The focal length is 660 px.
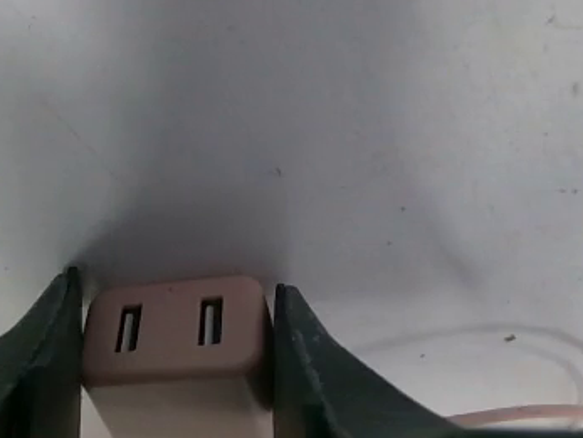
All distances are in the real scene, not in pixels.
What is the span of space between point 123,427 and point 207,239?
44mm

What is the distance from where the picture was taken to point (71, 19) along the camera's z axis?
0.100 metres

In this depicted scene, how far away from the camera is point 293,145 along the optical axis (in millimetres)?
123

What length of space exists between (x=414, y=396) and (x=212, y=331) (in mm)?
85

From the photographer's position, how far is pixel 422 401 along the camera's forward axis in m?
0.196

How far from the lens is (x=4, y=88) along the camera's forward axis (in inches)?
4.21

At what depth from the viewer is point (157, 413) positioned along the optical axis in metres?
0.132

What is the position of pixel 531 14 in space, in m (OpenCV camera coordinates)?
(0.038, -0.033, 0.109)

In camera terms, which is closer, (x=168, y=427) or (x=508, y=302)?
(x=168, y=427)

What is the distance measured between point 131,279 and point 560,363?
4.69 inches

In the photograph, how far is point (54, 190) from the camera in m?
0.124

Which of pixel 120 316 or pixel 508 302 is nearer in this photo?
pixel 120 316

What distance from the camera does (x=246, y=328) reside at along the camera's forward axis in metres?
0.129

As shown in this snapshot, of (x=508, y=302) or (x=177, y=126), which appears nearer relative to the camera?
(x=177, y=126)

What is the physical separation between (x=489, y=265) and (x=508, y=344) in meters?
0.035

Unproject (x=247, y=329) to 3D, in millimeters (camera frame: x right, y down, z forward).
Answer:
(-9, 22, 129)

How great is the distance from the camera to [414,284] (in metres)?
0.156

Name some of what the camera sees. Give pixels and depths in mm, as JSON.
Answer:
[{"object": "plug", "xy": [177, 373], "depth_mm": 124}]
